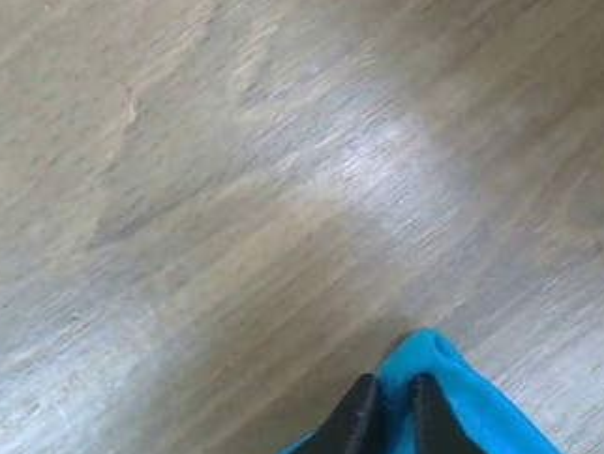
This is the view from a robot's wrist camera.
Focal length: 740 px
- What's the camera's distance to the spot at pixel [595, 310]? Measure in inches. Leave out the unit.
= 6
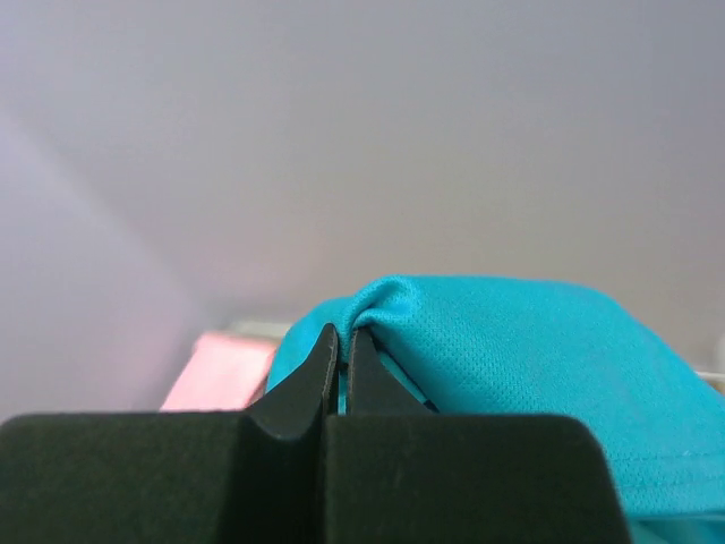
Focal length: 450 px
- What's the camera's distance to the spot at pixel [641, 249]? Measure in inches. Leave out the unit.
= 18
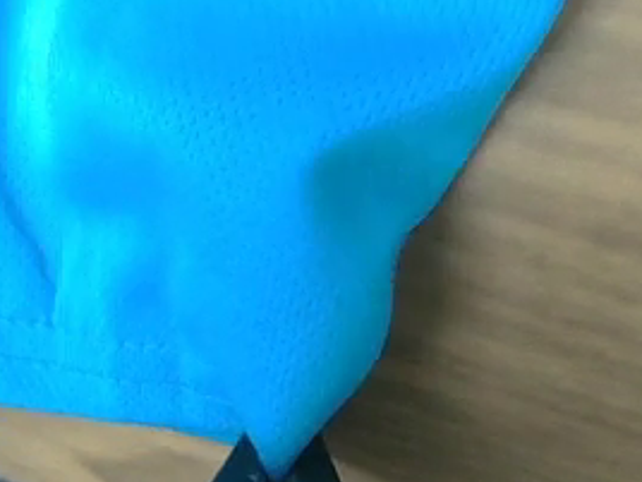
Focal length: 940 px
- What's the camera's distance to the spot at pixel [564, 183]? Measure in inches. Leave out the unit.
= 5
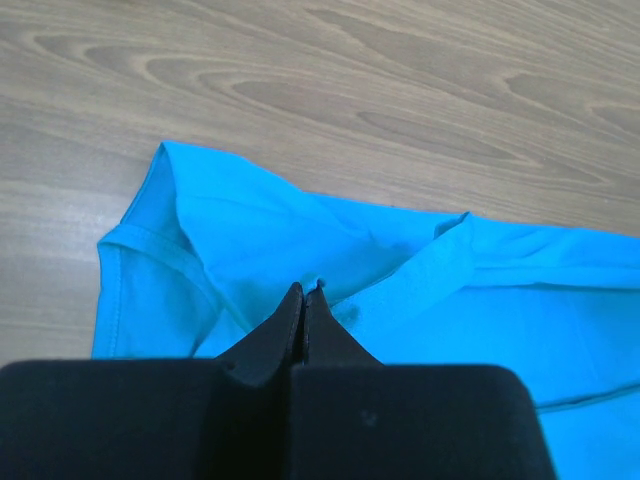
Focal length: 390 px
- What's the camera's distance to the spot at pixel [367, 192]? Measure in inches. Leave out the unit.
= 12
